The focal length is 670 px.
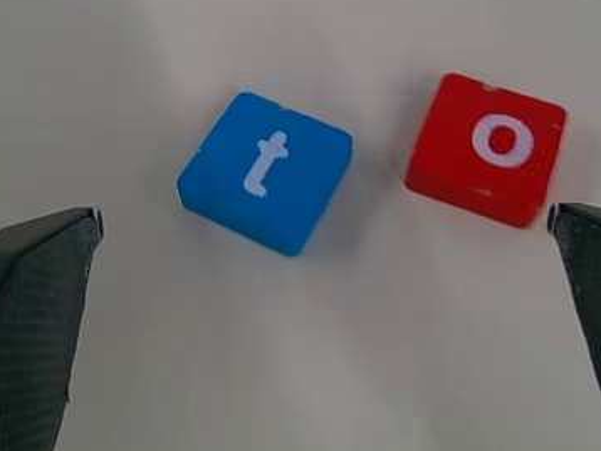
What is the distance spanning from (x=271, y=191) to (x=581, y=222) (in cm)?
6.6

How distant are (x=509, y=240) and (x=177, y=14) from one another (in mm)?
105

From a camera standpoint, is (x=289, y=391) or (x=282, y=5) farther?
(x=282, y=5)

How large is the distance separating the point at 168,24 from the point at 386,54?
59mm

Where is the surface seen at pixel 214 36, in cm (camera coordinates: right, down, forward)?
(-2.3, -5.1, 17.3)

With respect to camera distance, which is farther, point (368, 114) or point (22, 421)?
point (368, 114)

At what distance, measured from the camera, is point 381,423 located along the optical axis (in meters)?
0.129

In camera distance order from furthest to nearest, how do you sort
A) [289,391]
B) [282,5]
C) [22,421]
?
[282,5] → [289,391] → [22,421]

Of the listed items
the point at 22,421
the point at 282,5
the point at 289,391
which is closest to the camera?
the point at 22,421

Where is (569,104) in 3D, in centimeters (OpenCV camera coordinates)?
(6.7, -3.0, 16.2)

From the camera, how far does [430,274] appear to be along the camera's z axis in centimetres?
14.3

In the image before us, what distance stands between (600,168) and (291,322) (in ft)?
0.265

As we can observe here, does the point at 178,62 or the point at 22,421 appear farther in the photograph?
the point at 178,62

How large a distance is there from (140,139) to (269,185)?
0.038m

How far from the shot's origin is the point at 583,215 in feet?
0.319

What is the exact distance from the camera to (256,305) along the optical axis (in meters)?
0.141

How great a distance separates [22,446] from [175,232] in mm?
77

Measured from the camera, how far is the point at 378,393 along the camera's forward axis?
0.132 meters

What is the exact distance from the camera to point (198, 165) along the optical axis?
0.145 metres

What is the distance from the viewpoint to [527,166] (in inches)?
5.68

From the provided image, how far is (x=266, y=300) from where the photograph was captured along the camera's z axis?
0.141m

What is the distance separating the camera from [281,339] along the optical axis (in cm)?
13.7

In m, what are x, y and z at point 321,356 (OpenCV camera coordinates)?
(0.004, 0.026, 0.136)
